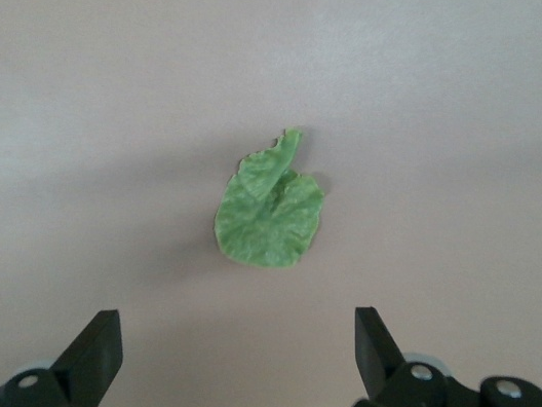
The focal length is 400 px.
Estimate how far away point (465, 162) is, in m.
0.378
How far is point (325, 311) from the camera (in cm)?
41.2
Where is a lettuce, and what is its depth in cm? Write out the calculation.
Pixel: (271, 212)
Endpoints: (252, 264), (297, 129)
Apparent size = √((297 − 252)² + (264 − 129)²) = 142 px
Physical size ≈ 14.5 cm
Depth = focal length × physical size / apparent size = 400 × 14.5 / 142 = 40.8 cm
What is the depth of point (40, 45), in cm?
39.0
